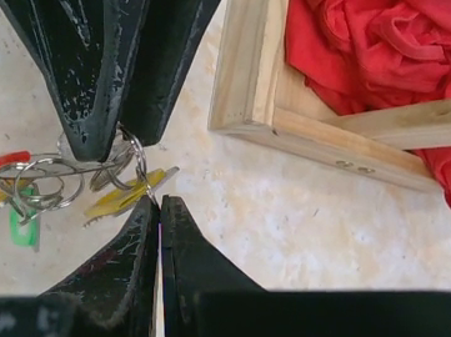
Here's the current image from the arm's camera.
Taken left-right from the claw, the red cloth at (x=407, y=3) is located 17 centimeters to the right.
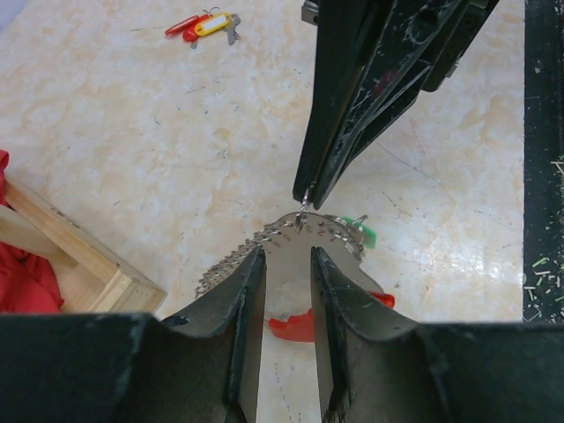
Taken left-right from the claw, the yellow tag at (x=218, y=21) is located 9 centimeters to the left.
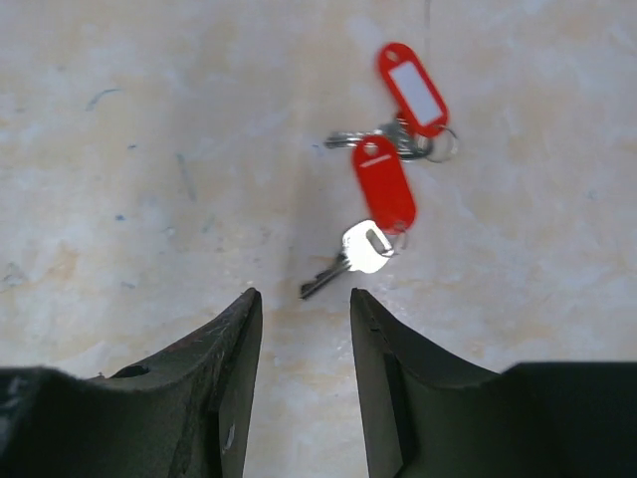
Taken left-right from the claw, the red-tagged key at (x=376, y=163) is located 3 centimeters to the right.
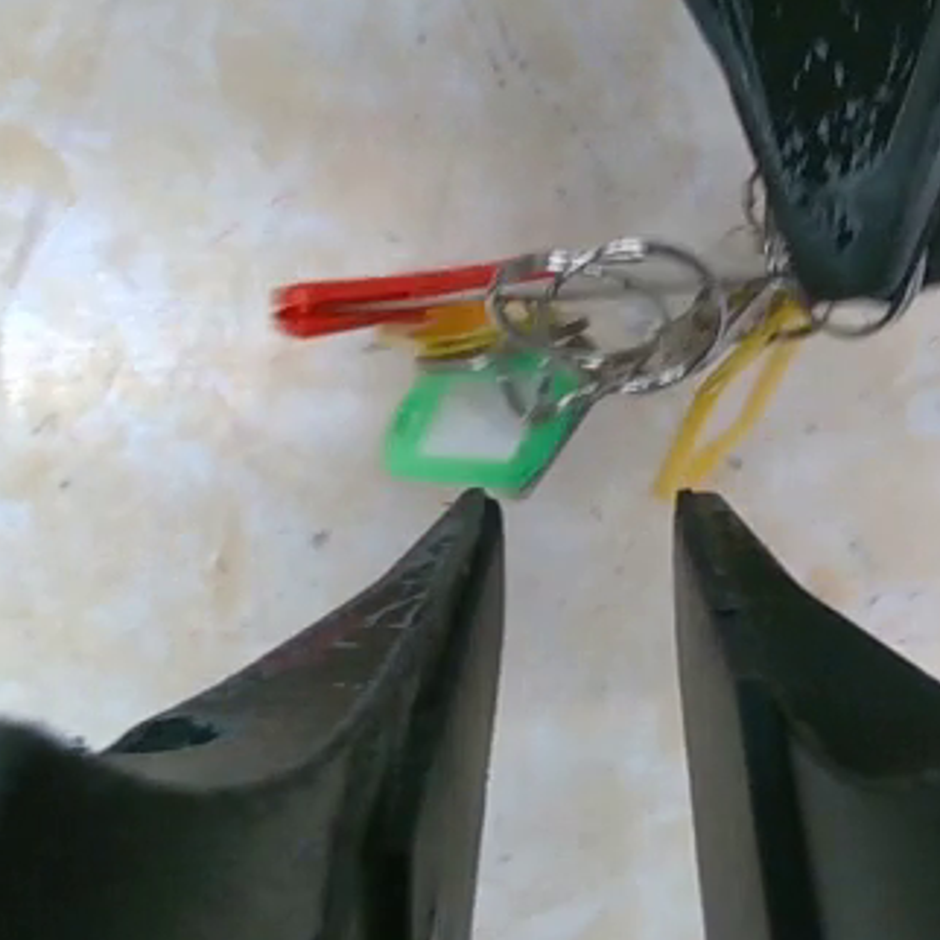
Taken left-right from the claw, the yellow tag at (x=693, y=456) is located 2 centimeters to the right.
